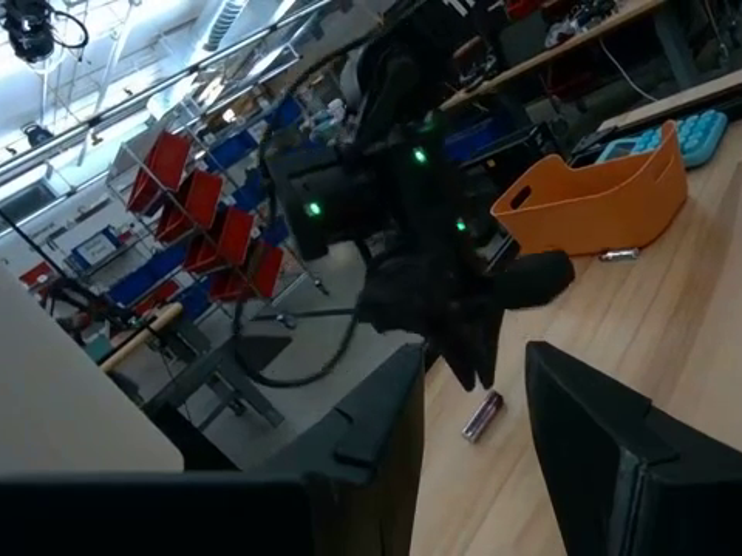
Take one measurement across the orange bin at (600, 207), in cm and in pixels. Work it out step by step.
Physical size ~ 20.1 cm
Edge pixels: (504, 226), (685, 176)
Size in the image = sqrt((685 - 504)**2 + (226 - 176)**2) = 188 px
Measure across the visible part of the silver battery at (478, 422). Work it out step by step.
Physical size ~ 4.8 cm
Edge pixels: (468, 438), (499, 394)
Size in the image = sqrt((499 - 468)**2 + (438 - 394)**2) = 54 px
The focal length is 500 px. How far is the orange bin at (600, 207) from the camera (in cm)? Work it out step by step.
Depth = focal length * physical size / size in the image = 500 * 20.1 / 188 = 53.5 cm
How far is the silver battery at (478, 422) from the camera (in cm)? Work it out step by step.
Depth = focal length * physical size / size in the image = 500 * 4.8 / 54 = 44.4 cm
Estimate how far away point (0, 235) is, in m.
3.345
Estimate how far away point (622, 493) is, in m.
0.064
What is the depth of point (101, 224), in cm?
377.0
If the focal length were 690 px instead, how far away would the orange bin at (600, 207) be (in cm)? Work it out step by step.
Depth = focal length * physical size / size in the image = 690 * 20.1 / 188 = 73.8 cm
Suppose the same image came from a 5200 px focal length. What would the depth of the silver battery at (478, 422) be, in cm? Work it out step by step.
Depth = focal length * physical size / size in the image = 5200 * 4.8 / 54 = 462.2 cm
